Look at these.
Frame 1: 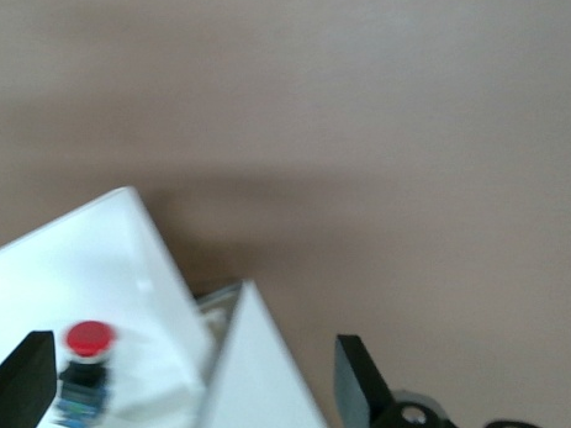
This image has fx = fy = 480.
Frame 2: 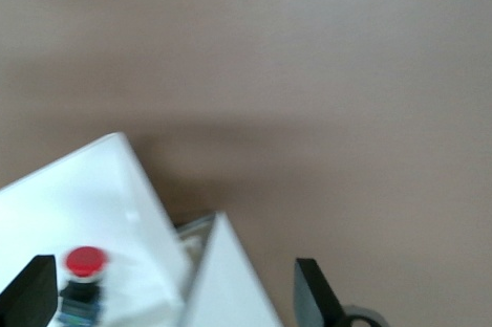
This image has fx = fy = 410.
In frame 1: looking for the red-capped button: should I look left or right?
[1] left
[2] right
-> 1
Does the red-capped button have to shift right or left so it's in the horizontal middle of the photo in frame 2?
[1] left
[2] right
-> 2
